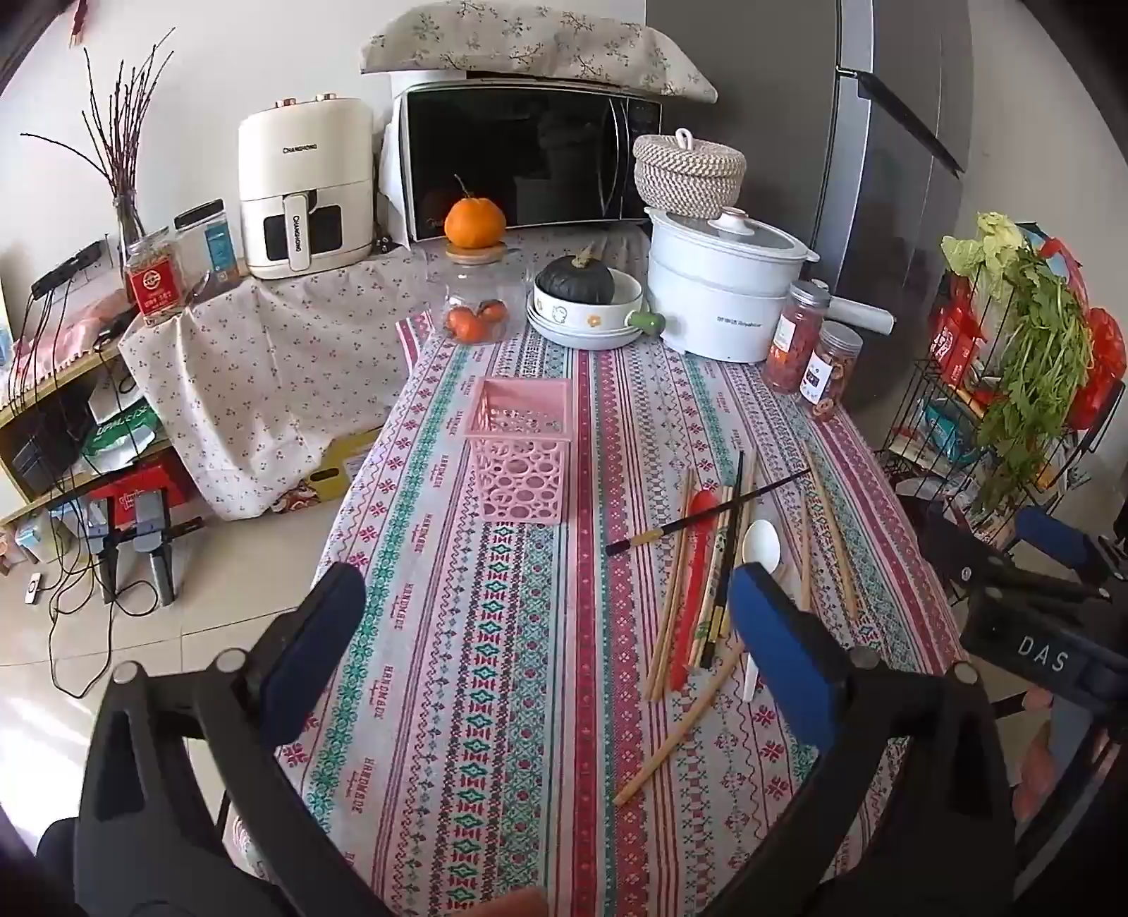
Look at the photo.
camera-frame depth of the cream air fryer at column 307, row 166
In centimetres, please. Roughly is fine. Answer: approximately 47 cm
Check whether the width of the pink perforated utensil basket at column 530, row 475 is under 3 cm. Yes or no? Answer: no
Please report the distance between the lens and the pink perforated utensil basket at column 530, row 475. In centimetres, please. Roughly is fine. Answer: approximately 32 cm
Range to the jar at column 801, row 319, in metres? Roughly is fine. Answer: approximately 0.45 m
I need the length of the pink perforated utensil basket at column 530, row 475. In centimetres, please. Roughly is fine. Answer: approximately 12 cm
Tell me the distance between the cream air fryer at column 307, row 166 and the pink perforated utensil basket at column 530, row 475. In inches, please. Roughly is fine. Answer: approximately 22 in
